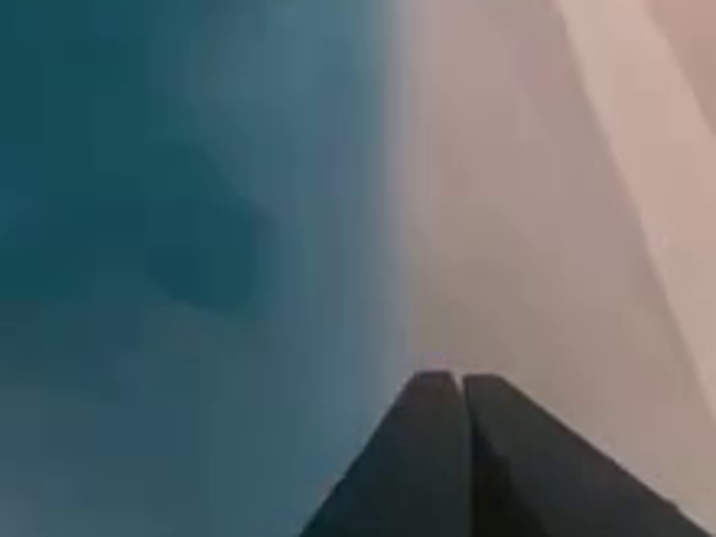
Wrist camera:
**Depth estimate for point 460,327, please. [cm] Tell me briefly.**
Point 460,327 has a depth from the camera of 18.9cm.

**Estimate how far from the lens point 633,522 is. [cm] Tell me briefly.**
From where the picture was taken, point 633,522 is about 7.6cm away.

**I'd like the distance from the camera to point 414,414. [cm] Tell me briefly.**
Relative to the camera, point 414,414 sits at a depth of 9.8cm.

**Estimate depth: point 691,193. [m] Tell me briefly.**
The depth of point 691,193 is 0.355m.

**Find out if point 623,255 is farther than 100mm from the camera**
Yes

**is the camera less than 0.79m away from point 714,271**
Yes

